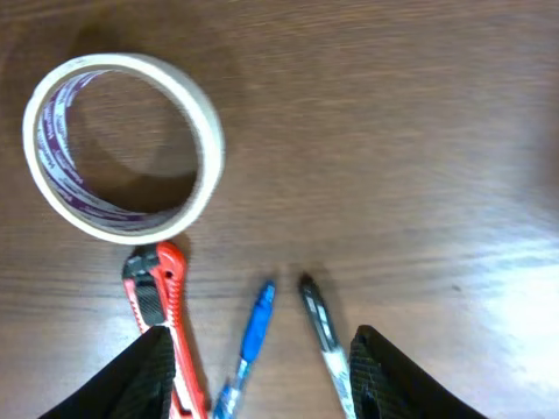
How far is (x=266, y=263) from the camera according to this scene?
22.0cm

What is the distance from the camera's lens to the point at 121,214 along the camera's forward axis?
20.5 centimetres

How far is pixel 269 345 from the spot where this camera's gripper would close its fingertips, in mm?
156

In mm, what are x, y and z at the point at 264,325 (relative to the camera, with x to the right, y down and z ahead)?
(-9, 70, 229)

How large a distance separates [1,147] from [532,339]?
12.97 inches

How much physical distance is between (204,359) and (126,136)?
0.495ft

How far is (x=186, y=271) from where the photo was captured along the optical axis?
8.85 inches

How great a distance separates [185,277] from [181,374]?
7.4cm

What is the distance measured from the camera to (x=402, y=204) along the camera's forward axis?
204 mm

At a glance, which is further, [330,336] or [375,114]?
[330,336]

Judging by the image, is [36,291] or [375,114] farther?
[36,291]

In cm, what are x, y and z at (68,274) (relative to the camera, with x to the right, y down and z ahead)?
(-13.2, 4.0, 23.0)

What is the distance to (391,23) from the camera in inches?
6.85

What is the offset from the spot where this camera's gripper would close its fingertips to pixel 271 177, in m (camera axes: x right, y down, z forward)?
(0.000, -0.051, 0.106)

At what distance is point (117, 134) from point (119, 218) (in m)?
0.045

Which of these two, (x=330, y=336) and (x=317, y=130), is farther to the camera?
(x=330, y=336)

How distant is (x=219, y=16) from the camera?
6.89 inches

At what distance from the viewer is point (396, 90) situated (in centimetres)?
18.4

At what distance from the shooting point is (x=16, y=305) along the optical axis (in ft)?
0.790

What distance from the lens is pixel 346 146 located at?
194mm

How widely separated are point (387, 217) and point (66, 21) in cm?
18.9

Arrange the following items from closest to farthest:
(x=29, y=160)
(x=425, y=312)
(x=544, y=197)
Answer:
(x=29, y=160) < (x=544, y=197) < (x=425, y=312)

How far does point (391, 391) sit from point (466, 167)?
159 mm

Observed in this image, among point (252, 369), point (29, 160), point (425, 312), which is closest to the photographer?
point (29, 160)

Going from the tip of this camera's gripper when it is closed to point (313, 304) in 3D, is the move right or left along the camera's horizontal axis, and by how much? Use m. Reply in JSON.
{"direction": "right", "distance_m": 0.024}

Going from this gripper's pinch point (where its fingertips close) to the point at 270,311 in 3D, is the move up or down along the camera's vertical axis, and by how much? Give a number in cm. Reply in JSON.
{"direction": "down", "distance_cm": 2.7}

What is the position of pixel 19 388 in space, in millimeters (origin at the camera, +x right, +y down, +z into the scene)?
(-191, 131, 267)
